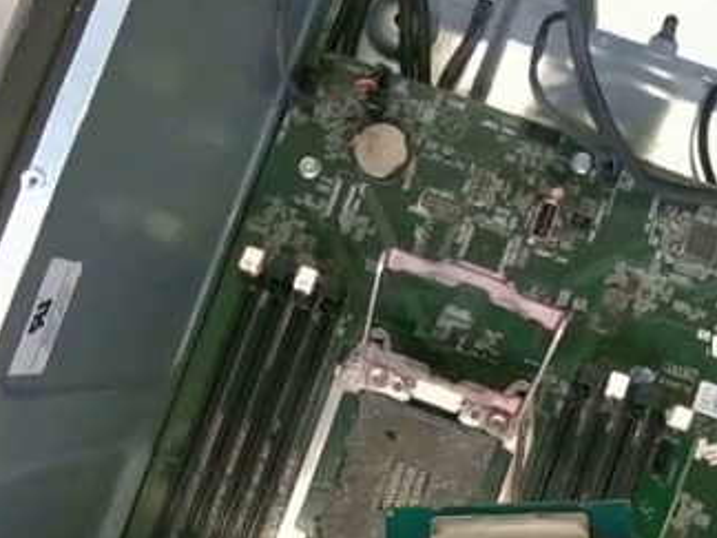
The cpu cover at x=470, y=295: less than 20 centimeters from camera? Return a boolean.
false
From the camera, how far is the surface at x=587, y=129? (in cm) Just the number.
32.4
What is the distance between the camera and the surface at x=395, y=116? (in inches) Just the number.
13.0
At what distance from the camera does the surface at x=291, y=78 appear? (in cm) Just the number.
33.0
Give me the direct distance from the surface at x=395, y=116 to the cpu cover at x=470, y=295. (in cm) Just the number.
7.3
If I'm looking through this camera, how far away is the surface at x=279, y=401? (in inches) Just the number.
12.8
